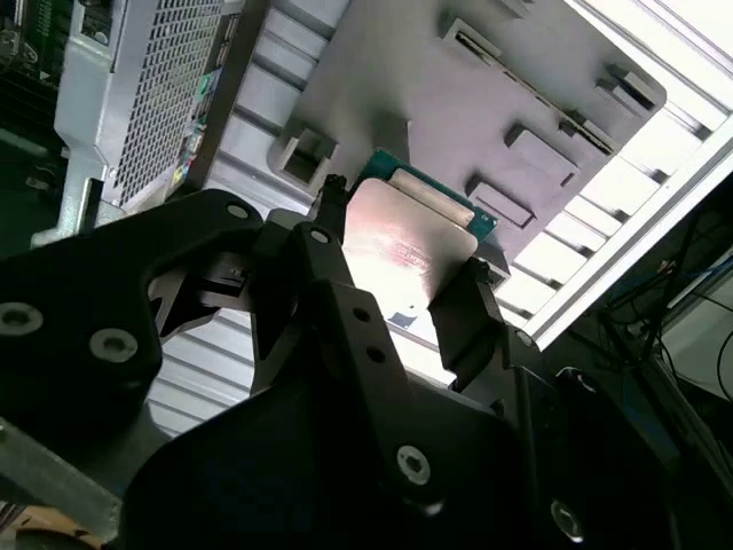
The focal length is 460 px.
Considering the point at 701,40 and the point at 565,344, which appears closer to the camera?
the point at 701,40

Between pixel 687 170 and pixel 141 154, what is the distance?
38.3 cm

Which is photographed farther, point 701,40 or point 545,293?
point 545,293

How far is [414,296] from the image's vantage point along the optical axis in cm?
15.4

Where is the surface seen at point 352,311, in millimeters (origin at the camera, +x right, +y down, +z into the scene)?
(-2, 7, 85)

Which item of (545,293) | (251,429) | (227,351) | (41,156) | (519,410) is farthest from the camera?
(227,351)

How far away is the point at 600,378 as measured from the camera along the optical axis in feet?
5.235

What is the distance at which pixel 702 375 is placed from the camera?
138.7 centimetres

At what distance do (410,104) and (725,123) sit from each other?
230 mm

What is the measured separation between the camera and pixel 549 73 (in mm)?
310

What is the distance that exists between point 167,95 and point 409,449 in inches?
9.17

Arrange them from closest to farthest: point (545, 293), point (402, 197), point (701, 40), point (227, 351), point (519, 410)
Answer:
point (519, 410) < point (402, 197) < point (701, 40) < point (545, 293) < point (227, 351)

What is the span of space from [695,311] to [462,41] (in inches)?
51.95

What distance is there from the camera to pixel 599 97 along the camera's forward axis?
0.316 meters

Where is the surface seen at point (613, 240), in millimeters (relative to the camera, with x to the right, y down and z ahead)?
(211, -28, 383)

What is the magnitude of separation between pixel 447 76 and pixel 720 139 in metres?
0.211

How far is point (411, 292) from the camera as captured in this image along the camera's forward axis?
0.504 feet

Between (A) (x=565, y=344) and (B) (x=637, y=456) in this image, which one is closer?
(B) (x=637, y=456)

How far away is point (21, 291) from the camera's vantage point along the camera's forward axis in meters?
0.063

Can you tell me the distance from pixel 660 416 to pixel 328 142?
1.051m

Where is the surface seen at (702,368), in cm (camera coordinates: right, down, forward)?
(103.0, 29.1, 136.8)

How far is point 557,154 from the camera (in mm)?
326

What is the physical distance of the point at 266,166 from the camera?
0.362 m
